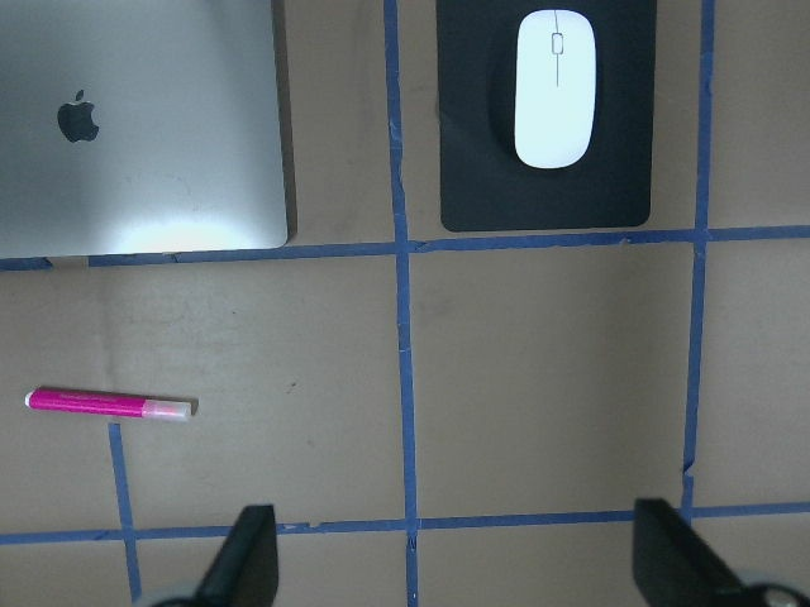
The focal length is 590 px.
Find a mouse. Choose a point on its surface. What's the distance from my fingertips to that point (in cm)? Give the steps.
Where the fingertips would meet: pixel (450, 515), depth ~ 16.0 cm
Mouse: pixel (554, 81), depth ~ 42.7 cm
Ahead = object depth - fingertip depth = 42.7 - 16.0 = 26.7 cm
Right of the fingertips ~ 9.5 cm
Down from the fingertips ~ -21.9 cm
Total distance = sqrt(ahead**2 + right**2 + down**2) = sqrt(26.7**2 + 9.5**2 + (-21.9)**2) = 35.8 cm
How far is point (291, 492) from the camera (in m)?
0.508
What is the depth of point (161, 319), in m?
0.480
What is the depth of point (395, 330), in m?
0.482
